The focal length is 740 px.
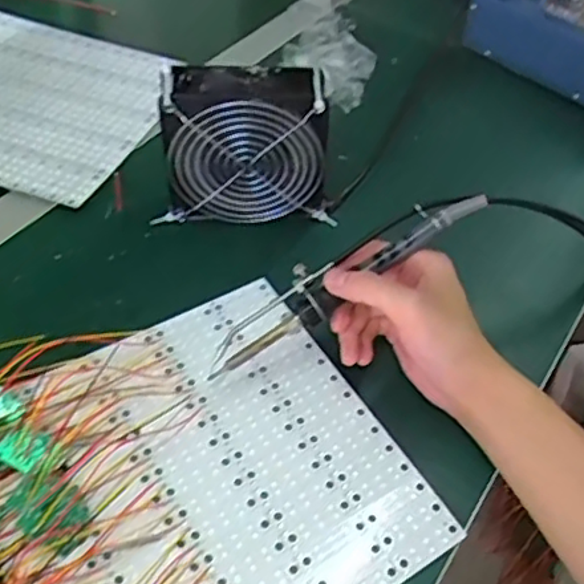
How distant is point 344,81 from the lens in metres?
0.71

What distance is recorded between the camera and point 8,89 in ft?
2.34

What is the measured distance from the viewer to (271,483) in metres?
0.46

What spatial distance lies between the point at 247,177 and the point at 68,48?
0.33 m

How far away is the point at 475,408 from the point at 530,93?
1.445ft

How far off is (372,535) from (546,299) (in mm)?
282

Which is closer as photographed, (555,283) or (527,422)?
(527,422)

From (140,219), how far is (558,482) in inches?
14.62

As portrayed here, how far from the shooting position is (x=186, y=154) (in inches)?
21.54

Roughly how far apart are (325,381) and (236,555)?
130mm

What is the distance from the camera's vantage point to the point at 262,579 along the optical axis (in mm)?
419

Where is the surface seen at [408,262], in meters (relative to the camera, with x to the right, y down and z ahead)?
(0.077, -0.020, 0.482)

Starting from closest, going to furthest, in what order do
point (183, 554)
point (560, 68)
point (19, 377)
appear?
point (183, 554), point (19, 377), point (560, 68)

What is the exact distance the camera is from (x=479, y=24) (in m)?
0.75

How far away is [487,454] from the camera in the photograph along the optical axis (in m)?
0.46

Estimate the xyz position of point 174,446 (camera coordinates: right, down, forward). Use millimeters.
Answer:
(-72, 96, 472)

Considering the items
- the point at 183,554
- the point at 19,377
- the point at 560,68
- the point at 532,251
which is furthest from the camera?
the point at 560,68

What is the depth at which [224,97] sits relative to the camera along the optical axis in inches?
20.39

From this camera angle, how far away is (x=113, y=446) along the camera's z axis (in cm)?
47.0

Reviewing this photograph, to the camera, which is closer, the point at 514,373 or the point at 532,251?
the point at 514,373

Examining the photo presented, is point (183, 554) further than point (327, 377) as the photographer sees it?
No

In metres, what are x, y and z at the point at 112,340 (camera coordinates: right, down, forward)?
(-0.119, 0.032, 0.508)

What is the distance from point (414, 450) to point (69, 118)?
1.425 ft
